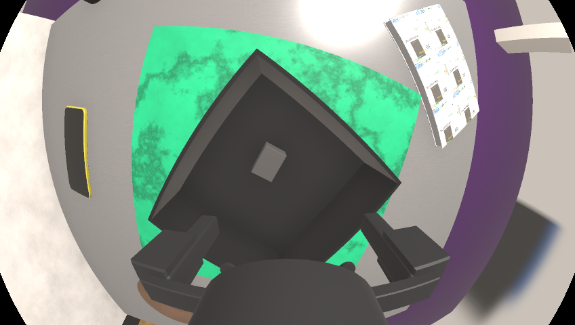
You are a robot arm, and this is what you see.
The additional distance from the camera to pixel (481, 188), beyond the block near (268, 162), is 45.3 inches.
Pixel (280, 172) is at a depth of 8.9 inches.
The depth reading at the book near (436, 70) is 7.6 inches.
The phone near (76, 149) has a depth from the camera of 7.1 inches.
